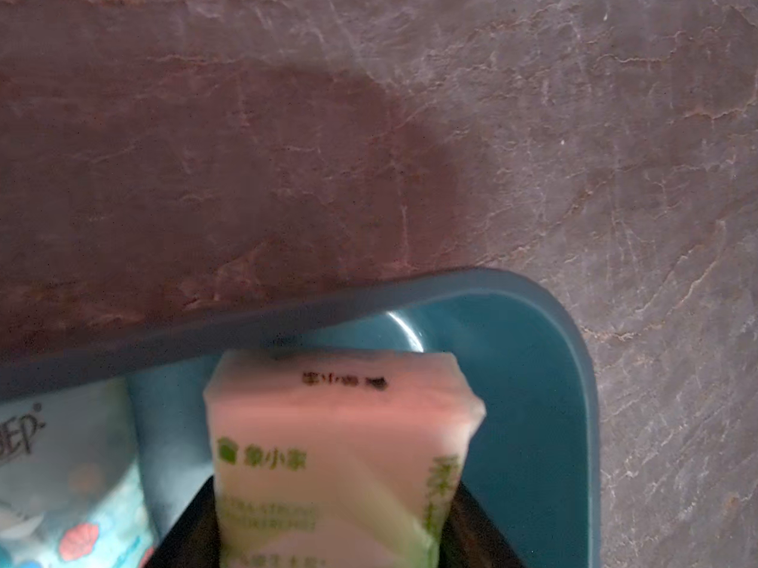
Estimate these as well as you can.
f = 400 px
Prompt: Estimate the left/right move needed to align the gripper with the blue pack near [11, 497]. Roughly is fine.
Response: Left by 7 centimeters

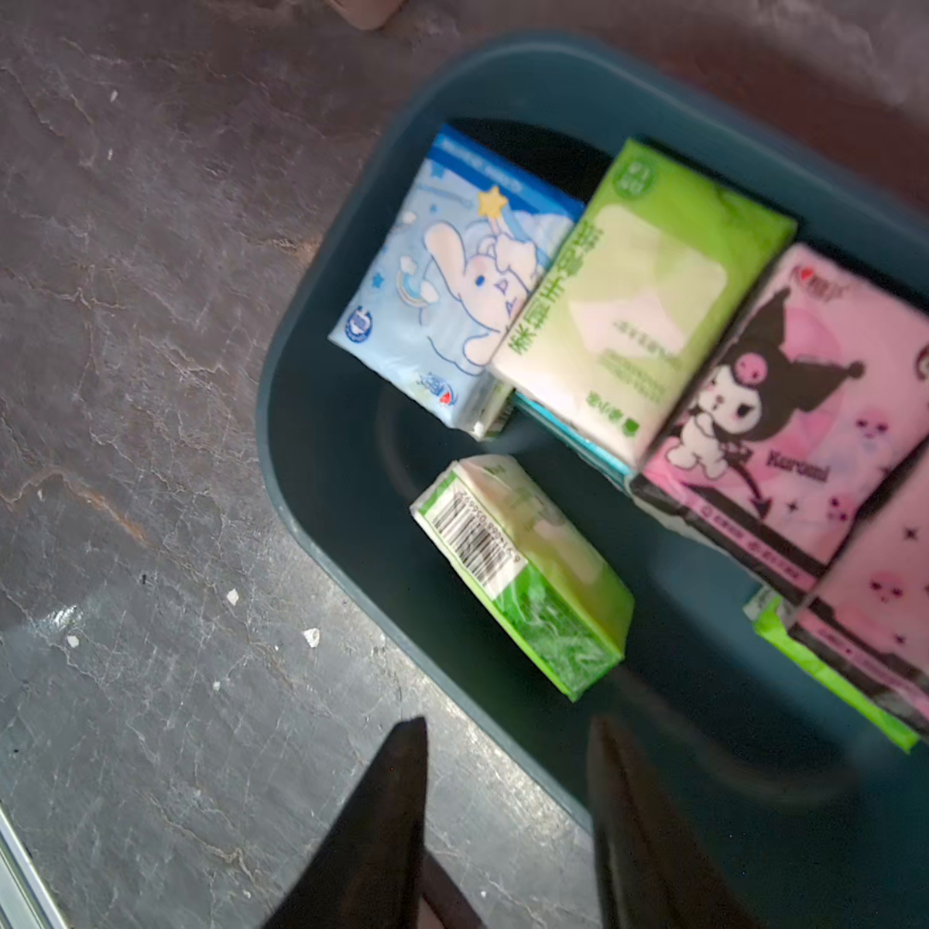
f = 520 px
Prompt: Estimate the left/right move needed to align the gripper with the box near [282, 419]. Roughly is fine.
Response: Left by 8 centimeters

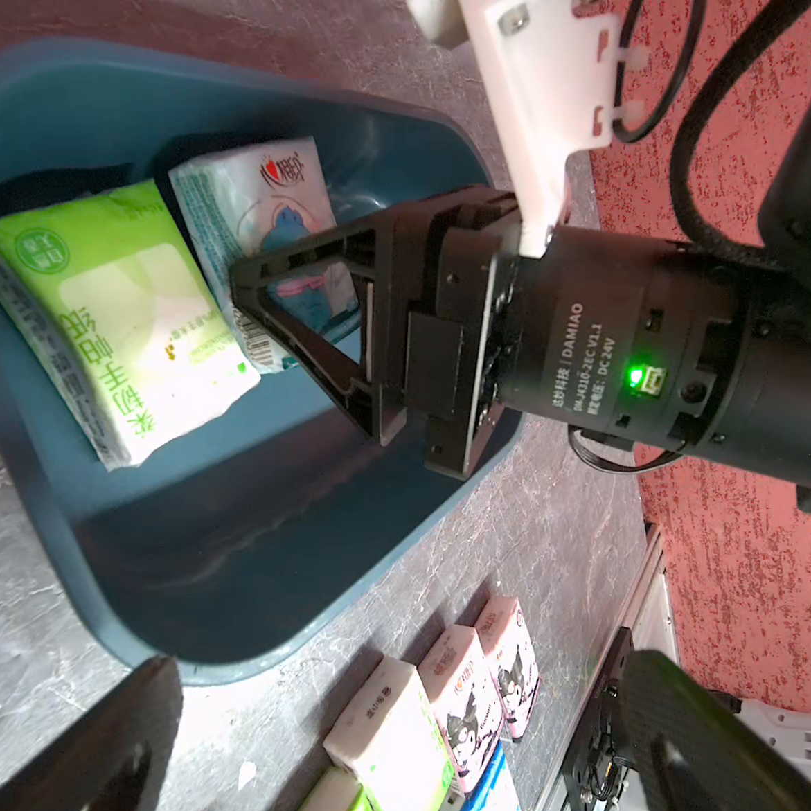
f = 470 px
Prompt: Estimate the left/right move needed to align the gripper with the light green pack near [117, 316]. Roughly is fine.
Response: Left by 9 centimeters

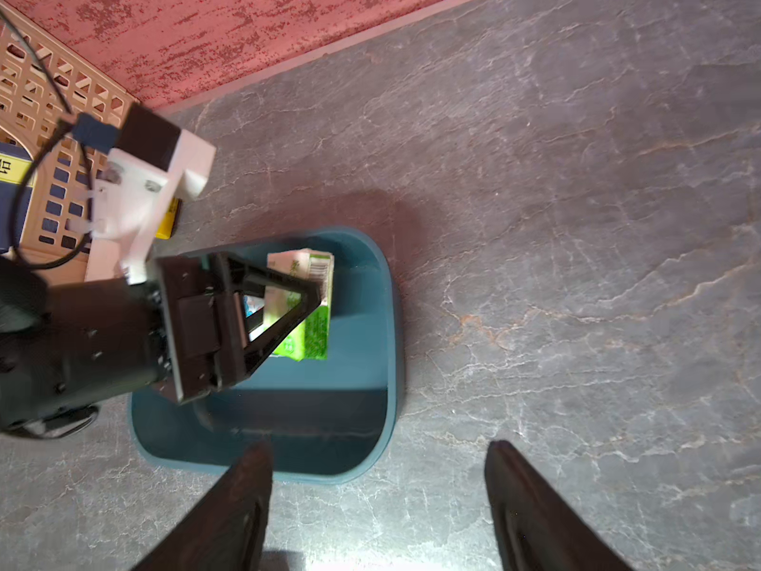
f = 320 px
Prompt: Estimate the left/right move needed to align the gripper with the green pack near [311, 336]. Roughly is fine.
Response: Left by 5 centimeters

